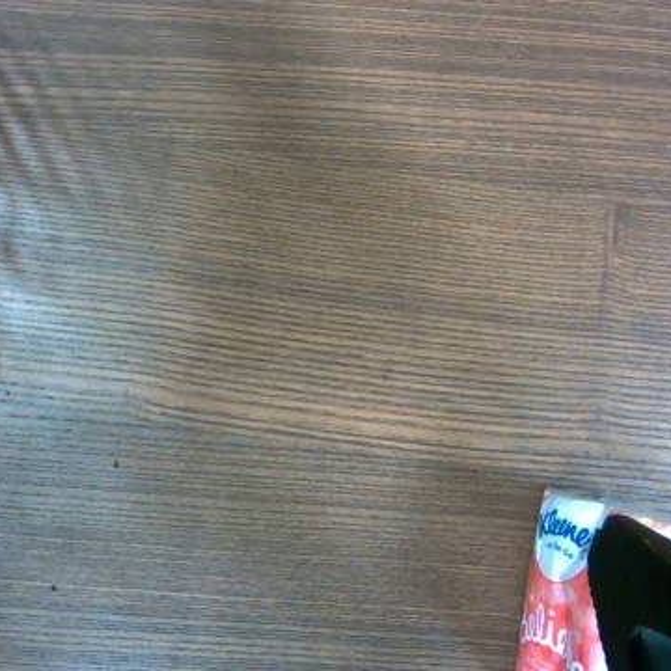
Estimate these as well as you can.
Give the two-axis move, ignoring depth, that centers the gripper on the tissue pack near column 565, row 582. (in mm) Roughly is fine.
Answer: Right: 80 millimeters, then down: 69 millimeters
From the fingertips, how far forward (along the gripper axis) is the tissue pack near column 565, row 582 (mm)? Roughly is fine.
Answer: 55 millimeters
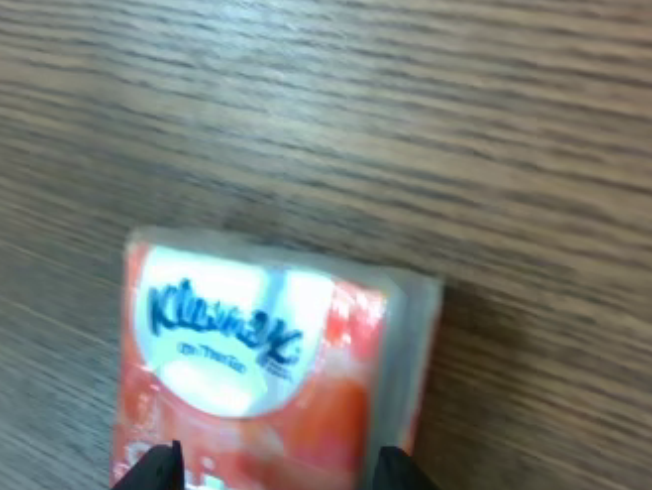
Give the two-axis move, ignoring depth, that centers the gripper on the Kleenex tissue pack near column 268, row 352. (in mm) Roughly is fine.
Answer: Left: 1 millimeter, then up: 14 millimeters
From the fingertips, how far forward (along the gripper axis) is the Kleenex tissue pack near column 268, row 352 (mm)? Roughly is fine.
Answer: 11 millimeters
